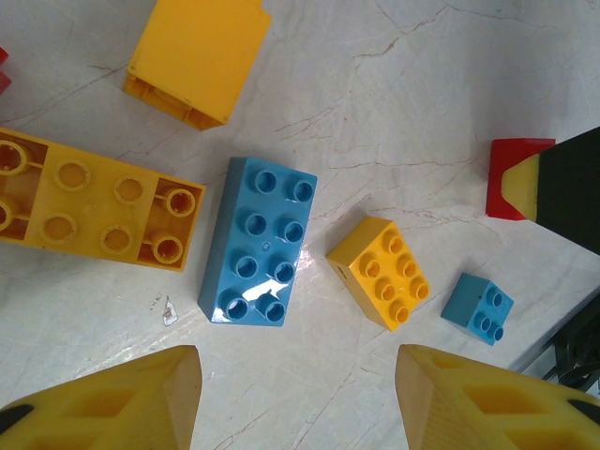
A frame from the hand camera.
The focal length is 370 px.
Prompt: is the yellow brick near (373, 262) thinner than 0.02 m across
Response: Nope

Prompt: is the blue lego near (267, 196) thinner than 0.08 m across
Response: Yep

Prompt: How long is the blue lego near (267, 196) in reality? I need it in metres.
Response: Roughly 0.061 m at its longest.

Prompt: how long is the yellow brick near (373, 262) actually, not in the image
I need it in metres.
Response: About 0.049 m.

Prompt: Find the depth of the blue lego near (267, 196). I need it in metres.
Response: The depth is 0.140 m.

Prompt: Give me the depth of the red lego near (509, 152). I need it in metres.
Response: Around 0.218 m.

